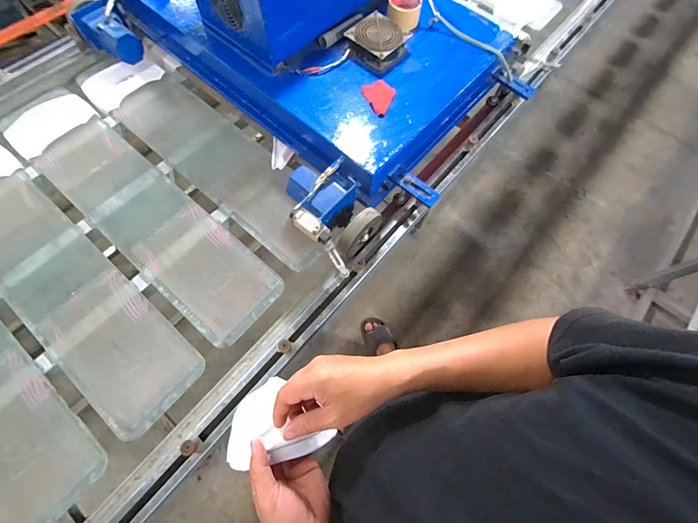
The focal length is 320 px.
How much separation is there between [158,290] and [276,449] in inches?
19.71

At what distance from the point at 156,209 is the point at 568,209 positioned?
2.065 metres

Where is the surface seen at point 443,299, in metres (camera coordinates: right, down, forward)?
(0.472, 0.192, 1.588)

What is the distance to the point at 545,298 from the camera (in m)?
1.581

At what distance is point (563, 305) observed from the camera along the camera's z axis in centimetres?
158.3

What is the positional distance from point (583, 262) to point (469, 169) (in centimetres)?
81.2

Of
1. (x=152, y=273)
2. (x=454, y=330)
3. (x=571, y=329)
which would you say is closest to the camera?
(x=571, y=329)

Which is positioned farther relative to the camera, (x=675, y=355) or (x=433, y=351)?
(x=433, y=351)

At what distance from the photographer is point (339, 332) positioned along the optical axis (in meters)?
1.544

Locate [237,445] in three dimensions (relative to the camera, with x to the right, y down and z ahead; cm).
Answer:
(-14.9, 24.5, 42.6)

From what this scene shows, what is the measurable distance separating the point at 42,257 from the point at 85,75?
0.603 meters

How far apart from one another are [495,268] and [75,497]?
68.38 inches

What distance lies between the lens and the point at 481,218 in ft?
5.869

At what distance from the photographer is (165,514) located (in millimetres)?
1181

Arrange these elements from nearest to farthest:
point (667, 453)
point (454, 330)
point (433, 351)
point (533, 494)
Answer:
1. point (667, 453)
2. point (533, 494)
3. point (433, 351)
4. point (454, 330)

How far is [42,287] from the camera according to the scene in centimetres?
69.1

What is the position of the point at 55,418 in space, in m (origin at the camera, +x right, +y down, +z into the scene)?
(-0.549, 0.293, 0.598)

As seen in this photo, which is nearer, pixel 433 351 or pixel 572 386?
pixel 572 386

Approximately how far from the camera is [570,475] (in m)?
0.184

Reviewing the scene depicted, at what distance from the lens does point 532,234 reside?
1786 millimetres

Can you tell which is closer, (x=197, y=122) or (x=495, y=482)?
(x=495, y=482)

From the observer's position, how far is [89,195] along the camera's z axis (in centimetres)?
79.7

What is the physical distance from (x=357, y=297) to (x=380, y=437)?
1220 mm
